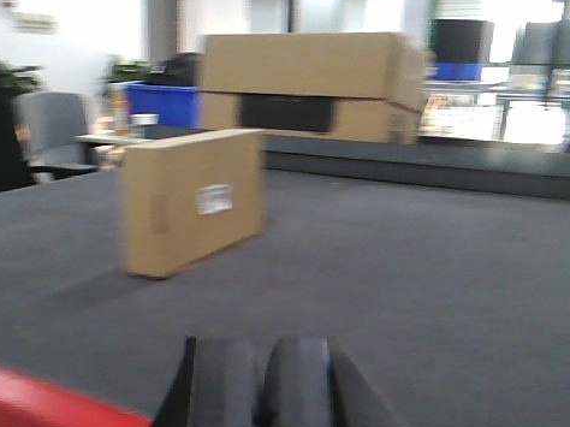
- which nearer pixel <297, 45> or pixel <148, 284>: Pixel <148, 284>
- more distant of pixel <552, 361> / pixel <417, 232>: Pixel <417, 232>
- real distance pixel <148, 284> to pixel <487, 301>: 351 millimeters
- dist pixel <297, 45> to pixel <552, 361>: 883 millimeters
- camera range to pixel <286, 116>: 1257 millimeters
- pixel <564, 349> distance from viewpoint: 521 millimeters
